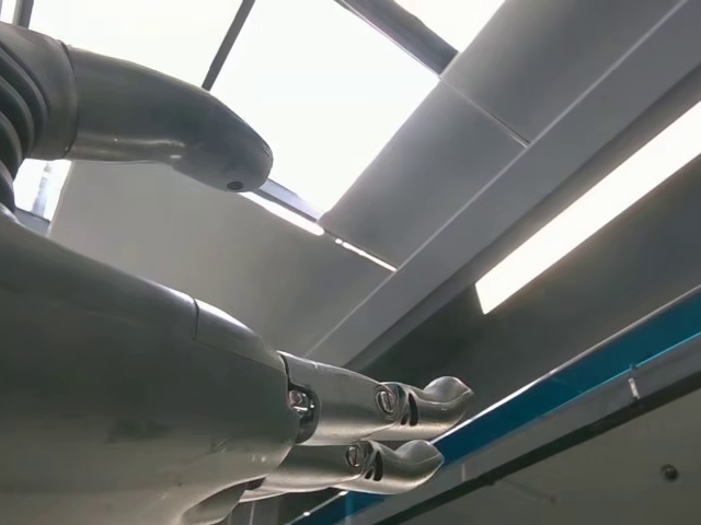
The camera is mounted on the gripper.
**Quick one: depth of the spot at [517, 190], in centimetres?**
240.9 cm

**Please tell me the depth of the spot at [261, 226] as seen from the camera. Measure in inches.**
102.0 in

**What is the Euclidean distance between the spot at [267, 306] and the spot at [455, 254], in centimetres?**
117.8 cm

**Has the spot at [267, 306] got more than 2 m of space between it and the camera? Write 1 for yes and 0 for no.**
1

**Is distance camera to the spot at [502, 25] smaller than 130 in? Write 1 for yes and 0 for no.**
1

